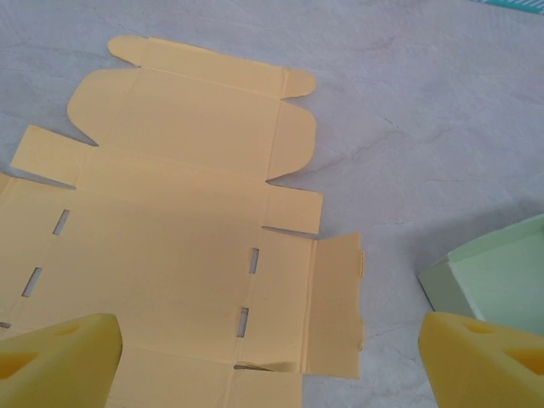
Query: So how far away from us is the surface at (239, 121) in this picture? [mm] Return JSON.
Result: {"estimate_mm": 308}
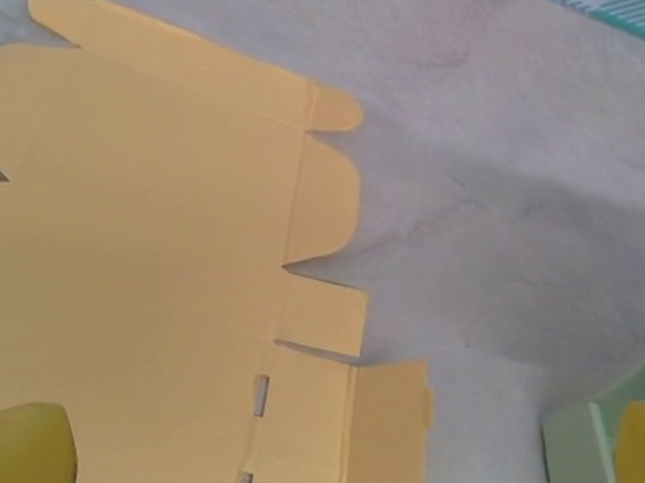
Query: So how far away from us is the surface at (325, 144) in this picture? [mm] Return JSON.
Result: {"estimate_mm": 407}
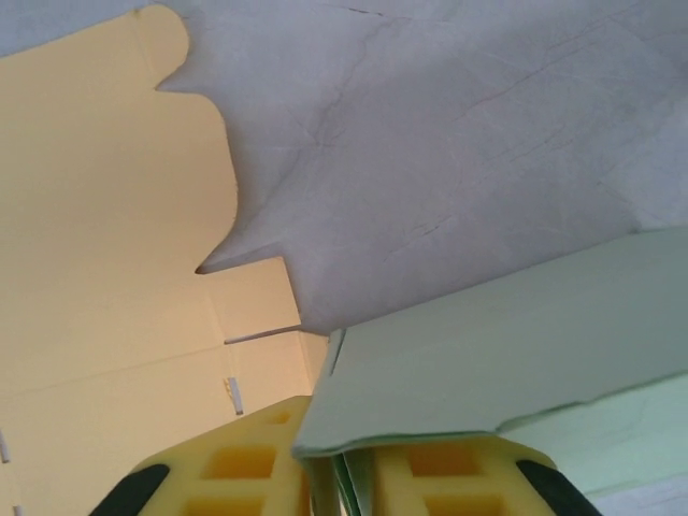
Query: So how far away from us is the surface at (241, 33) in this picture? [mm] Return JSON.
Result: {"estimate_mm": 217}
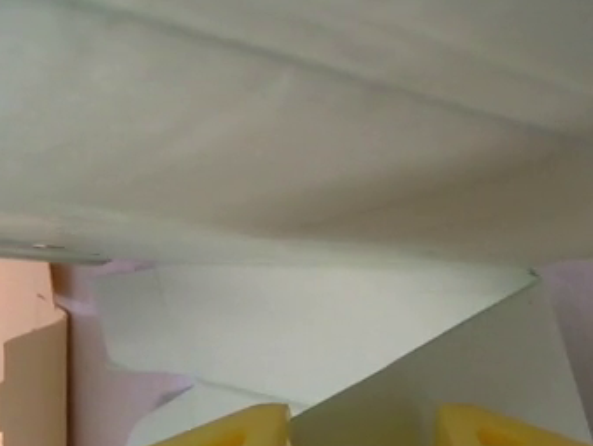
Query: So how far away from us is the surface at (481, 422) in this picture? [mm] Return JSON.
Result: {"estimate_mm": 82}
